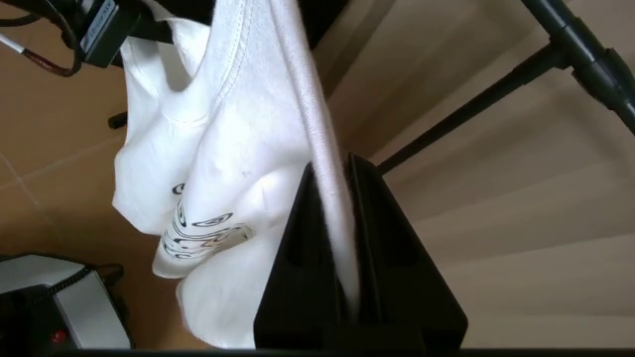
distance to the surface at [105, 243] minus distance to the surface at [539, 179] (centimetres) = 42.4
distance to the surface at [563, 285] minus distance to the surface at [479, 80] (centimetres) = 13.7
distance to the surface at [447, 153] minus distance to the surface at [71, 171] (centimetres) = -32.2
